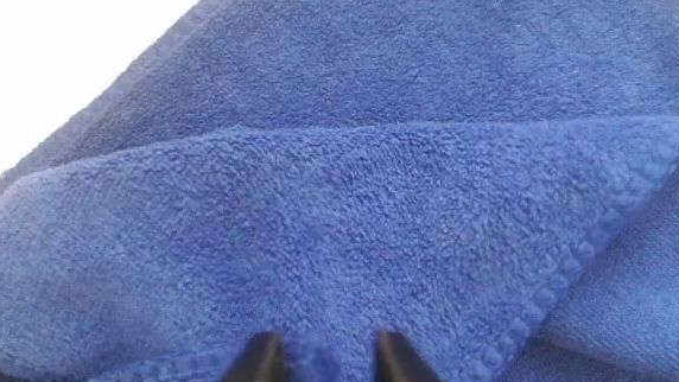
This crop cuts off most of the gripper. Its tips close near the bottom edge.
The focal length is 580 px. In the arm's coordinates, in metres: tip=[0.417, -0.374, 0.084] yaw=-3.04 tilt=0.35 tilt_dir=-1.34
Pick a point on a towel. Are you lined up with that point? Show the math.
Towel: pixel (357, 199)
Spot straight below the gripper: (328, 365)
Offset right in the picture ≈ 0.007 m
Offset up in the picture ≈ 0.037 m
Picture right, in the arm's axes = (cos(yaw), sin(yaw)) = (cos(-3.04), sin(-3.04)) = (-0.995, -0.101)
Picture up, in the arm's axes = (-sin(yaw), cos(yaw)) = (0.101, -0.995)
Move = offset right × picture right + offset up × picture up = 0.007 × (-0.995, -0.101) + 0.037 × (0.101, -0.995) = (-0.003, -0.038) m
New position = tip + move = (0.417, -0.374) + (-0.003, -0.038) = (0.414, -0.412) m
Distance to move = √((-0.003)² + (-0.038)²) = 0.038 m
Lined up (within 0.02 m)? 0.038 ≥ 0.02, so no
